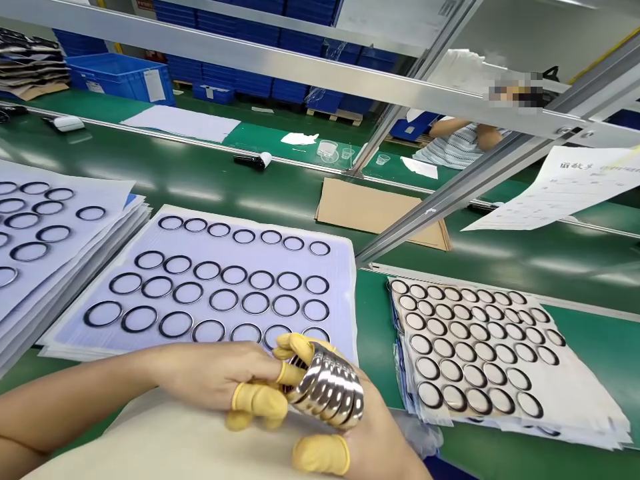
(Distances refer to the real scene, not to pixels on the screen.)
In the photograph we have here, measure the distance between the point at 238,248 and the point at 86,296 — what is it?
0.297 m

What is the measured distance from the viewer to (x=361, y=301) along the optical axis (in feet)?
2.076

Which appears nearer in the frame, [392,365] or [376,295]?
[392,365]

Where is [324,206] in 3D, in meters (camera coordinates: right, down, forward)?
(0.012, -0.176, 0.839)

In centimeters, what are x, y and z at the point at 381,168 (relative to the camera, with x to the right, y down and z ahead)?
(31.9, -51.3, 120.3)

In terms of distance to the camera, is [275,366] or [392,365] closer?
[275,366]

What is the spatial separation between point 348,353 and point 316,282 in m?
0.173

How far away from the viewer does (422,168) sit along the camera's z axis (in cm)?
136.3

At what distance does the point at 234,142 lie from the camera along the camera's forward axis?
0.986 meters

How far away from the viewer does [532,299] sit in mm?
854

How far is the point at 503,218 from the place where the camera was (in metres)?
0.373

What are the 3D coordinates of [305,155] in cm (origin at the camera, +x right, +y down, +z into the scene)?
(-7.7, -57.1, 106.3)

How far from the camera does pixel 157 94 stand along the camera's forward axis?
121.8cm

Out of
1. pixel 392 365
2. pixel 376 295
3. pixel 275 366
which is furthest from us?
pixel 376 295

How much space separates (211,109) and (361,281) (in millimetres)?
3825

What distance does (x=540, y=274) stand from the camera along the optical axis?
1438mm

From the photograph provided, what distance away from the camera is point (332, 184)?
0.961 m

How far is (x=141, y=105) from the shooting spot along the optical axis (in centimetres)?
125.8

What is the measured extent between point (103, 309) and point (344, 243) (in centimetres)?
53.7

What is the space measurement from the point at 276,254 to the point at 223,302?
0.175 m

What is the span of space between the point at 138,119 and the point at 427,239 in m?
1.523

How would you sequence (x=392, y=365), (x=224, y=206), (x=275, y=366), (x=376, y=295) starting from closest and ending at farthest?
1. (x=275, y=366)
2. (x=392, y=365)
3. (x=376, y=295)
4. (x=224, y=206)
